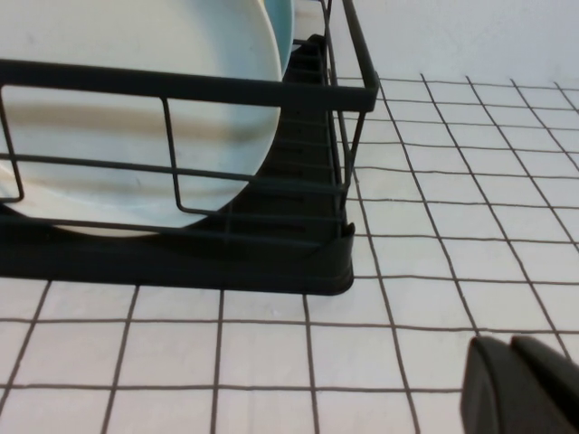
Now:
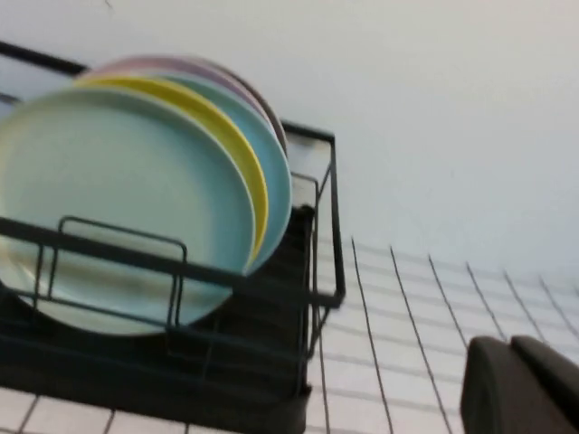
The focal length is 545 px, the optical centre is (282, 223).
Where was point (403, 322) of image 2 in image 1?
[448, 154]
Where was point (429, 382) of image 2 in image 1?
[486, 209]
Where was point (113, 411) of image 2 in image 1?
[137, 287]
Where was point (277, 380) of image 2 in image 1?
[314, 229]
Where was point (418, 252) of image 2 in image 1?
[454, 76]
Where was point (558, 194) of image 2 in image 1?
out of view
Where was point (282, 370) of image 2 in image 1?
[318, 218]
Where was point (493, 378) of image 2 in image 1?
on the gripper
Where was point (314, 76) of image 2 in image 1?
out of view
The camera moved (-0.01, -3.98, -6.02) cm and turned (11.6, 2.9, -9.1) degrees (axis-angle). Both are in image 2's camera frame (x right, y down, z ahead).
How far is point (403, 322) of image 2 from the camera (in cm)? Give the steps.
Same point in image 1: (448, 154)
Lens distortion: small
Corrected for the turn = (448, 154) rotated by (-11.6, -2.9, 9.1) degrees = (418, 289)
Shift in y = 289 - 322 = -33 px
Pixels from centre = 289 - 223 = 66 px
Depth = (focal length * move down - pixels from centre * move ahead) / shift = (545 * (-3.98) - 66 * (-6.02)) / (-33) = (-2169.1 - (-397.32)) / (-33) = -1771.78 / (-33) = 53.7 cm
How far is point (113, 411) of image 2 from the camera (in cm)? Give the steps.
Same point in image 1: (137, 287)
Lens distortion: small
Corrected for the turn = (137, 287) rotated by (-11.6, -2.9, 9.1) degrees = (82, 377)
Shift in y = 377 - 411 = -34 px
Pixels from centre = 377 - 223 = 154 px
Depth = (focal length * move down - pixels from centre * move ahead) / shift = (545 * (-3.98) - 154 * (-6.02)) / (-34) = (-2169.1 - (-927.08)) / (-34) = -1242.02 / (-34) = 36.5 cm
